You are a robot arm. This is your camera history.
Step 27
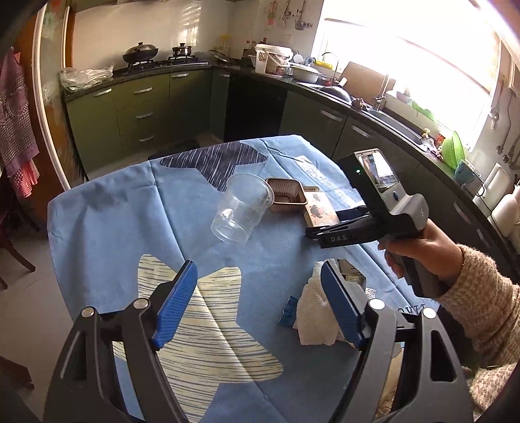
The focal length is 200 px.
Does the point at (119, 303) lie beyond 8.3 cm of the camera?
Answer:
Yes.
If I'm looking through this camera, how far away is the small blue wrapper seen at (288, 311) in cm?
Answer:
The distance from the camera to the small blue wrapper seen at (288, 311) is 21.8 cm.
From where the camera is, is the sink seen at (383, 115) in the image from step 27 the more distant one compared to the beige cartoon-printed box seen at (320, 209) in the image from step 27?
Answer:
Yes.
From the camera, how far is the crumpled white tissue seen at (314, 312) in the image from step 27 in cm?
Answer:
Along the camera's viewing axis, the crumpled white tissue seen at (314, 312) in the image from step 27 is 20.1 cm out.
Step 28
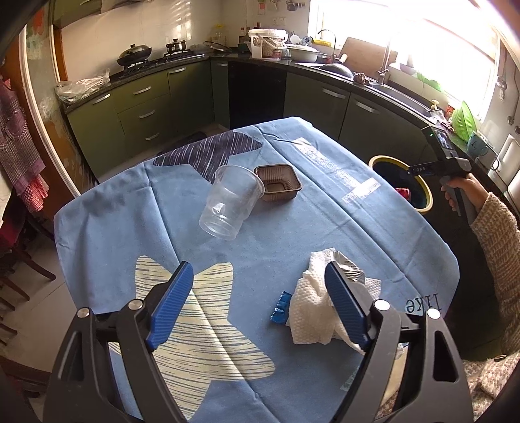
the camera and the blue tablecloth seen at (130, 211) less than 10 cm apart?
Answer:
No.
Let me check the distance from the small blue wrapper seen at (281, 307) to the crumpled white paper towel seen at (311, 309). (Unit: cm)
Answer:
In the real scene, the small blue wrapper seen at (281, 307) and the crumpled white paper towel seen at (311, 309) are separated by 3.7 cm, point to point.
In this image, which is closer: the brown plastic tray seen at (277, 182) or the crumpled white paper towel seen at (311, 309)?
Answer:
Of the brown plastic tray seen at (277, 182) and the crumpled white paper towel seen at (311, 309), the shallower in depth is the crumpled white paper towel.
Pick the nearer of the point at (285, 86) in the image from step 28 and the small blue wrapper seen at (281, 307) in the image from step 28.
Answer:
In the depth comparison of the point at (285, 86) in the image from step 28 and the small blue wrapper seen at (281, 307) in the image from step 28, the closer one is the small blue wrapper seen at (281, 307) in the image from step 28.
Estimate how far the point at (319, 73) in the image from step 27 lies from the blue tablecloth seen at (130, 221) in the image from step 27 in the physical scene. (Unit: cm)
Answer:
Straight-line distance, the blue tablecloth seen at (130, 221) in the image from step 27 to the point at (319, 73) in the image from step 27: 139.2 cm.
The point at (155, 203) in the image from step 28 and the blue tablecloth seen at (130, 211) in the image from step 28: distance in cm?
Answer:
The point at (155, 203) in the image from step 28 and the blue tablecloth seen at (130, 211) in the image from step 28 sit about 4.9 cm from each other.
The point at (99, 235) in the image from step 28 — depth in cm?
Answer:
The camera sees the point at (99, 235) in the image from step 28 at a depth of 25.9 cm.
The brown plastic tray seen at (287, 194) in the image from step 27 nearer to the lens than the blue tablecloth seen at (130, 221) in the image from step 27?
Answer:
No.
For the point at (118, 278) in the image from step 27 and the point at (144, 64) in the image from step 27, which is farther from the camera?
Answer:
Between the point at (144, 64) in the image from step 27 and the point at (118, 278) in the image from step 27, the one that lies farther from the camera is the point at (144, 64) in the image from step 27.
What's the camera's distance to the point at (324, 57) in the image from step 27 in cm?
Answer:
From where the picture was taken, the point at (324, 57) in the image from step 27 is about 118.1 cm away.
